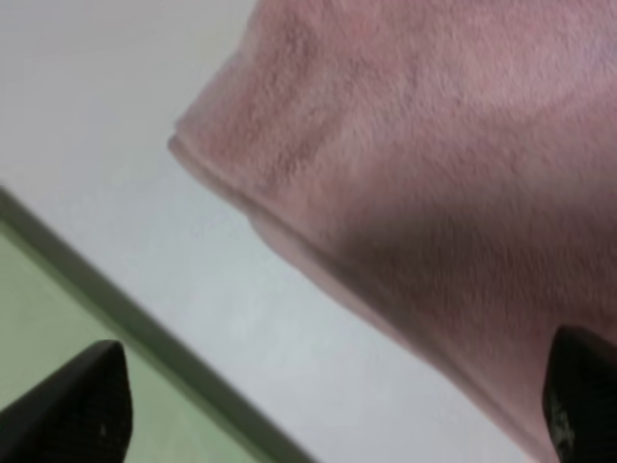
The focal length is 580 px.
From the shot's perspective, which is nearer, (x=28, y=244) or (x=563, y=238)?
(x=563, y=238)

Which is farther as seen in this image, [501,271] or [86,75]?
[86,75]

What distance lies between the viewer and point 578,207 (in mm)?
160

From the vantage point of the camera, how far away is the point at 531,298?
16.2 cm

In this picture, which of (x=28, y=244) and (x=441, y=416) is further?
(x=28, y=244)

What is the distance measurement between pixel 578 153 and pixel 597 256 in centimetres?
2.8

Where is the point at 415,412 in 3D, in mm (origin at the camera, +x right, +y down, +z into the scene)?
(35, 61, 201)

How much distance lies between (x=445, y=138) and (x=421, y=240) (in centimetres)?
3.0

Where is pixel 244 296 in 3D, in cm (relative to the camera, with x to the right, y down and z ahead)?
(-2.5, 2.2, 21.4)

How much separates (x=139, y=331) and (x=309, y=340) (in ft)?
0.225

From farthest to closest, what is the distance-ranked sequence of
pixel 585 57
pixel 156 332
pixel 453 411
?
pixel 156 332 → pixel 453 411 → pixel 585 57

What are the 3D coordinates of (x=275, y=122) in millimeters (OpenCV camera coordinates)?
(-11, -33, 170)

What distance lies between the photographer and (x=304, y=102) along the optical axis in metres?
0.169

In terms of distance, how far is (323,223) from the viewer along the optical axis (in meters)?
0.175

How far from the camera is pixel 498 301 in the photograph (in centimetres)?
16.5

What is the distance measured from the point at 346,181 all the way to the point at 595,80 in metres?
0.072

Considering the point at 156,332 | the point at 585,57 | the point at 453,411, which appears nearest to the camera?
the point at 585,57

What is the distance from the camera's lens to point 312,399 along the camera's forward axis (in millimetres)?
211

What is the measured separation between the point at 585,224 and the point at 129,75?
0.162 meters

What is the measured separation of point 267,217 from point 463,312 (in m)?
0.064

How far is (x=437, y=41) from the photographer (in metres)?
0.167

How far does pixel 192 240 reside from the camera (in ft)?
0.712

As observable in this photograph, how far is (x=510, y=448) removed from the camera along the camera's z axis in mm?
194
